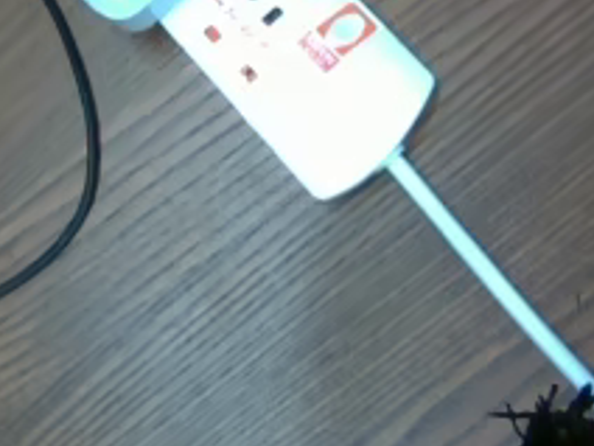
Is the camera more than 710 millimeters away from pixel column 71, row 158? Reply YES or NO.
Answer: NO.
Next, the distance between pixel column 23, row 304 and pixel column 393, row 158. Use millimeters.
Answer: 170 millimeters.
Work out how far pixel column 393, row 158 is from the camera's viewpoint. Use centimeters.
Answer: 37.3 centimeters.
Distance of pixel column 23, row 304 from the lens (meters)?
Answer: 0.396 meters.
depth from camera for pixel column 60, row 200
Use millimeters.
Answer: 396 millimeters.
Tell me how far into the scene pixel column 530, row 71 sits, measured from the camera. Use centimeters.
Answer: 38.4 centimeters.
